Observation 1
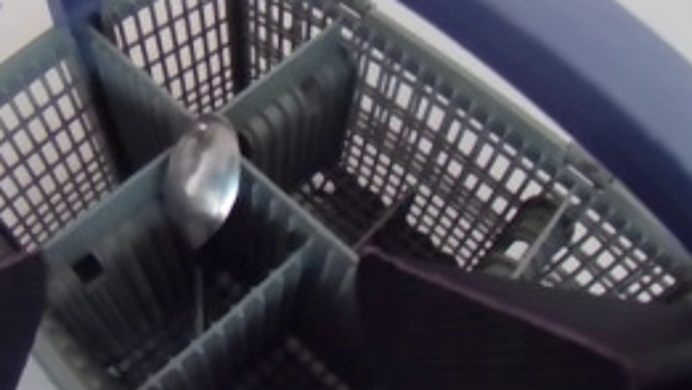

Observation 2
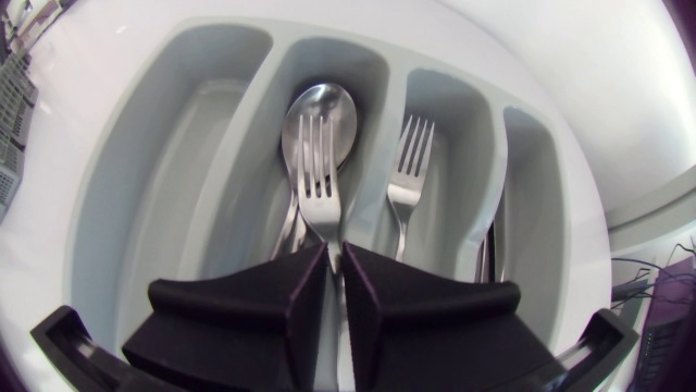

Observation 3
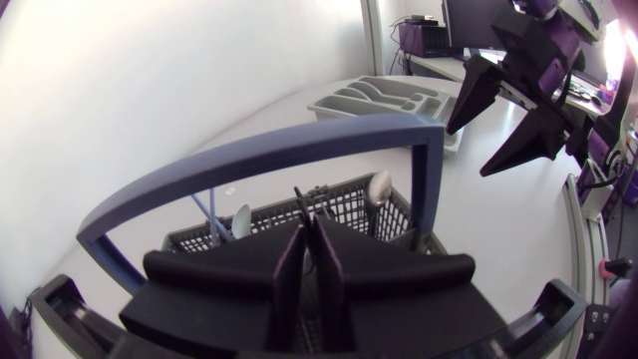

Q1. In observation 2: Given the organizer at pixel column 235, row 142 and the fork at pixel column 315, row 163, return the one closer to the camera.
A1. The organizer is closer.

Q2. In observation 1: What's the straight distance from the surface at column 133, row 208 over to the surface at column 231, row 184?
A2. Estimated: 1.3 inches.

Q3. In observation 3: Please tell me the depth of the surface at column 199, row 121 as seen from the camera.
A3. 23.8 inches or so.

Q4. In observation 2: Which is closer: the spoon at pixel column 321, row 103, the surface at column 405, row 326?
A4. The closer one is the surface at column 405, row 326.

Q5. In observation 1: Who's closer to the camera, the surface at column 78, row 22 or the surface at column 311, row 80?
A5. The surface at column 78, row 22, by the look of it.

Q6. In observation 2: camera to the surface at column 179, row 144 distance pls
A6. The surface at column 179, row 144 sits about 5.9 inches away.

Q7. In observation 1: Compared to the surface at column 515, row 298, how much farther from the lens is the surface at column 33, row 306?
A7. By about 0.9 inches.

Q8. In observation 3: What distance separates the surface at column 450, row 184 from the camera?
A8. Maybe 12.8 inches.

